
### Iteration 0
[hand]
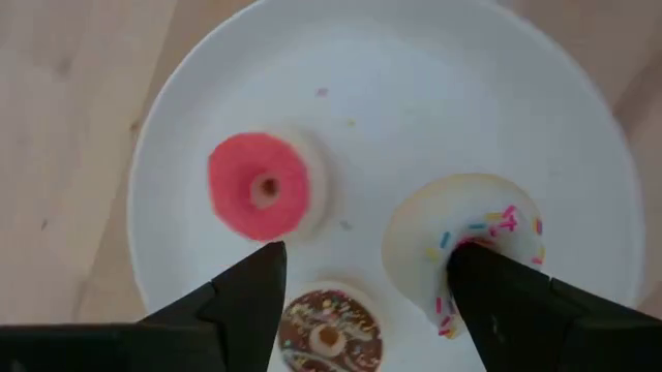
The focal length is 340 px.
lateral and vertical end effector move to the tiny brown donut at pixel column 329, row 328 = 12 mm left, 53 mm down

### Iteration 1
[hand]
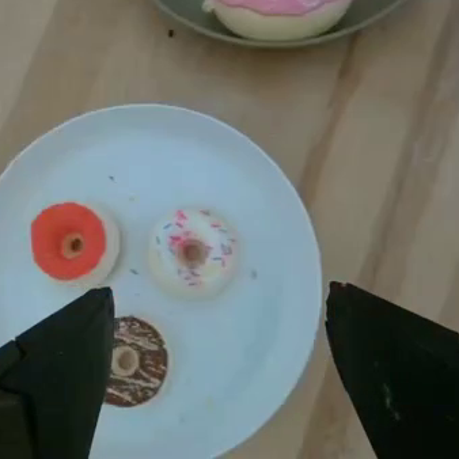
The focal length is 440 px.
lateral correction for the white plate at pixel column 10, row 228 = Left
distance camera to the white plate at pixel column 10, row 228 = 261 mm

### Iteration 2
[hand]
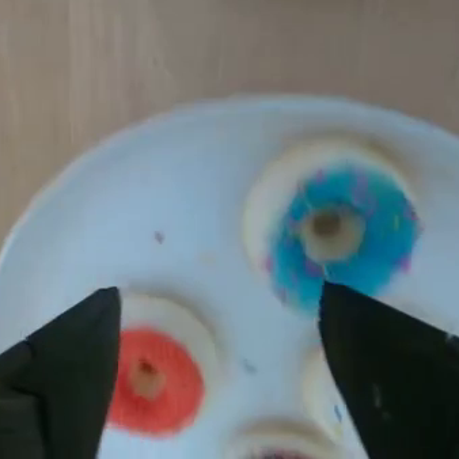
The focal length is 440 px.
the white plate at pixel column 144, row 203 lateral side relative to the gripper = Left
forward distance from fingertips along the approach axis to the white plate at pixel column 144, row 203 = 44 mm
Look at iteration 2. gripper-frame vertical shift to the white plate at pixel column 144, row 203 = 10 mm up
